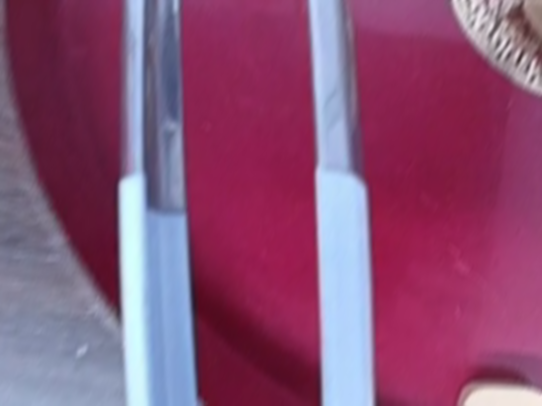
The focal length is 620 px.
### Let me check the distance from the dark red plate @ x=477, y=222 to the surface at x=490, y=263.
1.2 cm.

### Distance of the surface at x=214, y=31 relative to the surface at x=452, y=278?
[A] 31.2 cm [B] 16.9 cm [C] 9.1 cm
C

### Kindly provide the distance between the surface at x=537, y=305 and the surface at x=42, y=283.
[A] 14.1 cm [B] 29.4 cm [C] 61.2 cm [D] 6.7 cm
A

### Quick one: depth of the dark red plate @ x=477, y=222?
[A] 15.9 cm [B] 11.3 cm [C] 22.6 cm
A

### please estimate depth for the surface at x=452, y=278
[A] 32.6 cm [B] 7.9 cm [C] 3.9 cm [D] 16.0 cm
D

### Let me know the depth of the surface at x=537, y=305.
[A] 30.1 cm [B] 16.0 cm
B

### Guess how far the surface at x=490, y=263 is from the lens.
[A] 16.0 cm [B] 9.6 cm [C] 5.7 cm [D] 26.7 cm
A

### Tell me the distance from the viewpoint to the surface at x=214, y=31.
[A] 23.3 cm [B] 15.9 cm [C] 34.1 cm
B

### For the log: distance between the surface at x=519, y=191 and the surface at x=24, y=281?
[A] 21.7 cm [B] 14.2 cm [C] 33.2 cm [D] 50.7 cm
B

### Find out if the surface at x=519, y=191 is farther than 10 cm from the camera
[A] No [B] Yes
B

